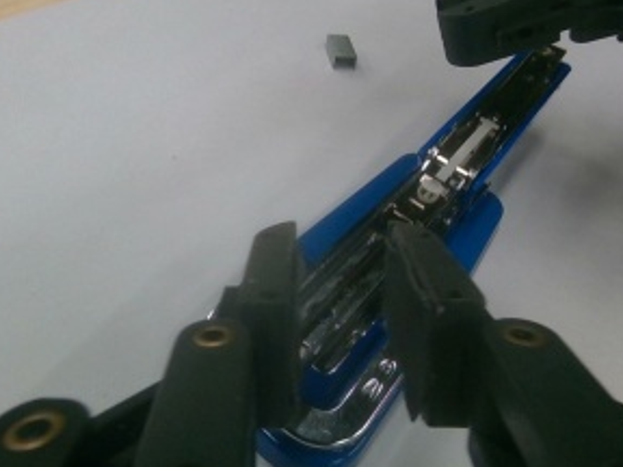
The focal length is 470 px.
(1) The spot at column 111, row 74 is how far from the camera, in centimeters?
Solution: Somewhere near 22.3 centimeters.
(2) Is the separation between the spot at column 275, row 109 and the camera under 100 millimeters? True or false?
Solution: false
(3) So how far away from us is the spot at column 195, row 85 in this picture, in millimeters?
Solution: The camera is 228 millimeters from the spot at column 195, row 85.
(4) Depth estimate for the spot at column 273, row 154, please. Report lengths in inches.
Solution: Roughly 8.0 inches from the viewpoint.
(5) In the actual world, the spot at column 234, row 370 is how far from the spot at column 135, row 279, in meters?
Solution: Approximately 0.100 meters.
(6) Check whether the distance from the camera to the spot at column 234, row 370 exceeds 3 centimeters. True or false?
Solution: true
